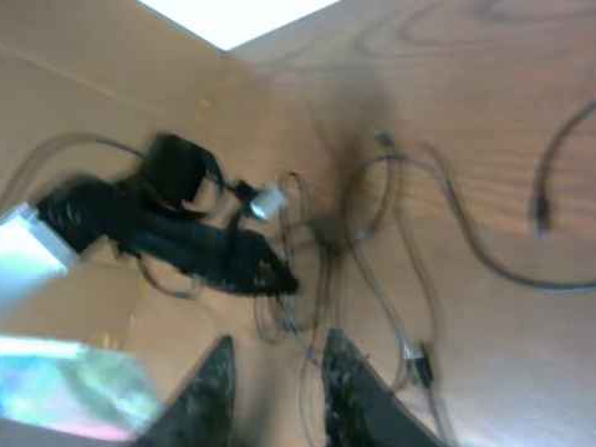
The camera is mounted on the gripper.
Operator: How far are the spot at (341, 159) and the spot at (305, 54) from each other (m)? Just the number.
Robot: 0.273
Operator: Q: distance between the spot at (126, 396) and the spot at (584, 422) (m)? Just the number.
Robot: 1.033
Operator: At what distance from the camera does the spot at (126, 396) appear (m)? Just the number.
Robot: 1.035
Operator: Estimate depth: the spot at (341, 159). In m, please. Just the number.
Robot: 0.589
